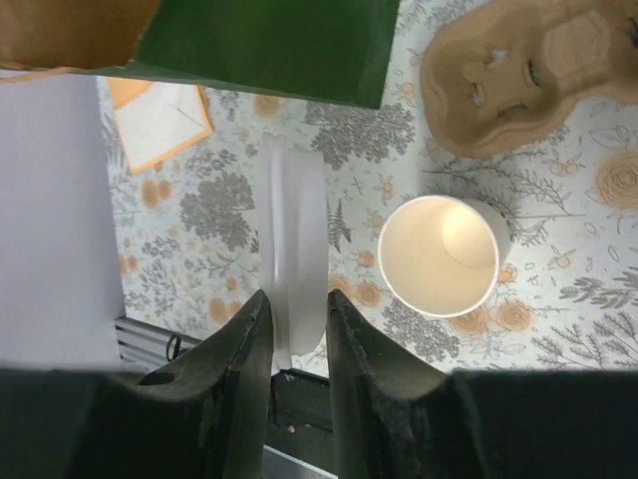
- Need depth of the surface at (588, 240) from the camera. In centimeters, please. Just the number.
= 35.1
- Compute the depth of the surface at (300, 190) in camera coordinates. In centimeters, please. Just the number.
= 13.9
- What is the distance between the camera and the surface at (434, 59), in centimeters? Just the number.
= 34.9
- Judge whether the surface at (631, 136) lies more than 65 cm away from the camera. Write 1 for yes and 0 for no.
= 0
